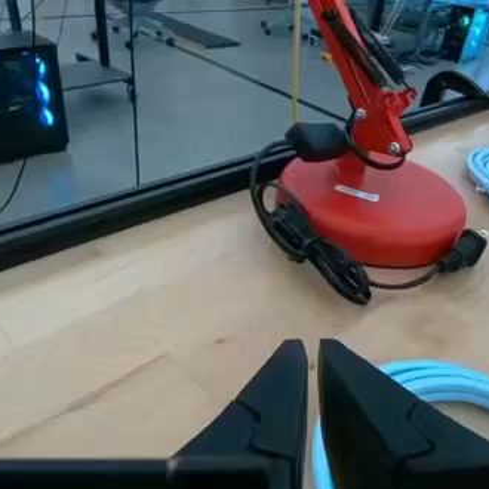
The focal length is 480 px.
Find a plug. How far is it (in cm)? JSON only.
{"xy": [463, 257], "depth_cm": 32.7}
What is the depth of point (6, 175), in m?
2.035
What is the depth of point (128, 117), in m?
2.588
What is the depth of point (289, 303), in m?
0.297
